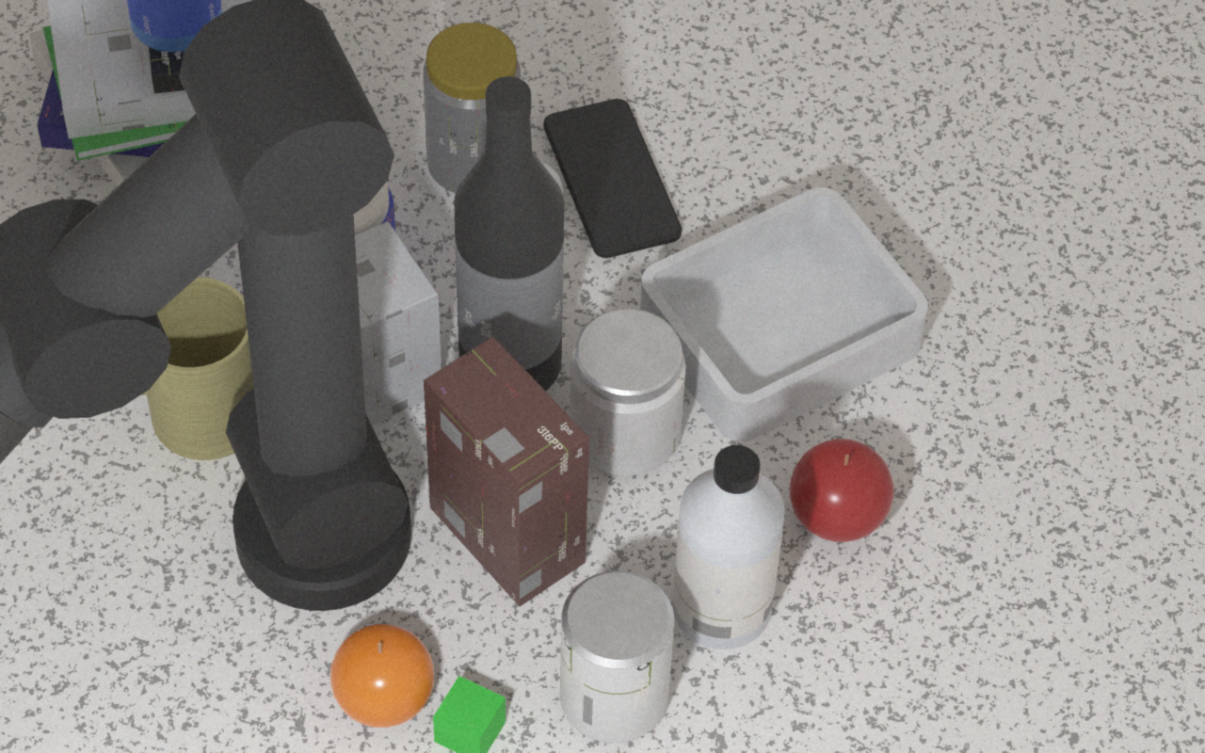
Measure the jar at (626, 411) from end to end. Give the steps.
Real span ~ 12.2 cm
Edges: (624, 475), (630, 309)
Apparent span = sqrt((630 - 624)**2 + (475 - 309)**2) = 166 px
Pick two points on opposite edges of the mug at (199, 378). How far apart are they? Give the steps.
Real span ~ 13.3 cm
Edges: (184, 456), (219, 280)
Apparent span = sqrt((219 - 184)**2 + (456 - 280)**2) = 179 px
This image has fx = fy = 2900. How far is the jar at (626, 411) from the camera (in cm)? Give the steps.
Distance = focal length * real span / apparent span = 2900 * 12.2 / 166 = 213.1 cm
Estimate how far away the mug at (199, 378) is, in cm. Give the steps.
Distance = focal length * real span / apparent span = 2900 * 13.3 / 179 = 215.5 cm
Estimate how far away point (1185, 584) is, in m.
2.044
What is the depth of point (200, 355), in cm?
211.4
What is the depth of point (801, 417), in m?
2.120
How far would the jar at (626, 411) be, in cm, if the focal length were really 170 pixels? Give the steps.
Distance = focal length * real span / apparent span = 170 * 12.2 / 166 = 12.5 cm
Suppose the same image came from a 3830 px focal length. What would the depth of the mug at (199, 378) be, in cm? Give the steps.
Distance = focal length * real span / apparent span = 3830 * 13.3 / 179 = 284.6 cm
